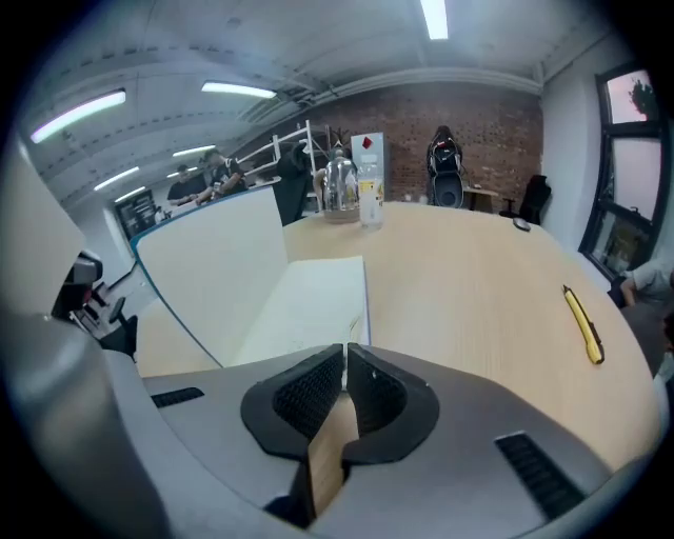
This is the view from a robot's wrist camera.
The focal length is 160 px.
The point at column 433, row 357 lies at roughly 13.0 cm from the camera.
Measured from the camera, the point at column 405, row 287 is 22.0 cm away.
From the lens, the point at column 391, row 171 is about 241.8 cm away.
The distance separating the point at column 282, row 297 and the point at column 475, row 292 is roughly 27.7 cm.
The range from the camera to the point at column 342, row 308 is 18.3 cm.
